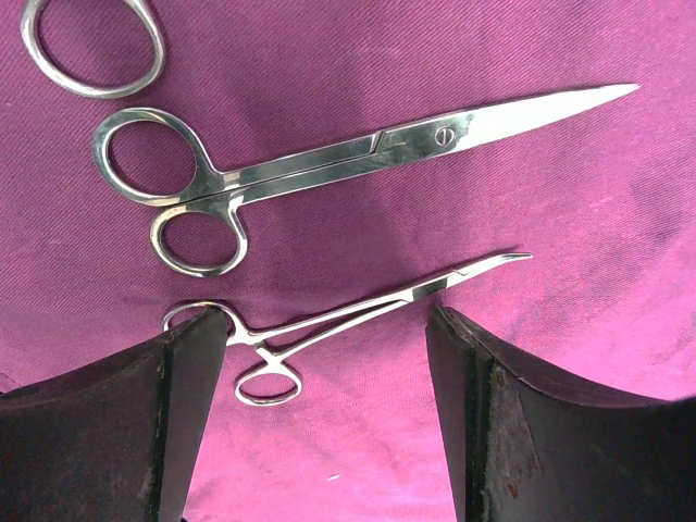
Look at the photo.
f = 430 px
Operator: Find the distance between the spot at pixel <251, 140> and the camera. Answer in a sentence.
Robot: The estimated depth of the spot at pixel <251, 140> from the camera is 10.9 cm.
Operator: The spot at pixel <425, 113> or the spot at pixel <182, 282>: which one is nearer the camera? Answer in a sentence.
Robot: The spot at pixel <425, 113> and the spot at pixel <182, 282> differ in depth, and the closer of them is the spot at pixel <425, 113>.
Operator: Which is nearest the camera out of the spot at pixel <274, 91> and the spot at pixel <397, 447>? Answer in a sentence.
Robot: Of the spot at pixel <274, 91> and the spot at pixel <397, 447>, the camera is closer to the spot at pixel <274, 91>.
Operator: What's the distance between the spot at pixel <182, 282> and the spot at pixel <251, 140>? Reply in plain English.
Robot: Straight-line distance, the spot at pixel <182, 282> to the spot at pixel <251, 140>: 5.4 cm.
